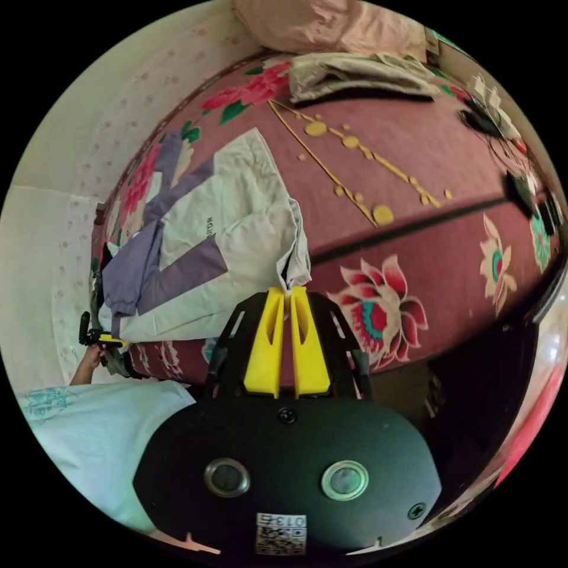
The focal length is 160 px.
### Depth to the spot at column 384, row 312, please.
0.265 m

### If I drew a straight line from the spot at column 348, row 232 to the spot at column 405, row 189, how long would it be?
0.157 m

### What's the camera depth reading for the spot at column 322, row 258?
0.302 m

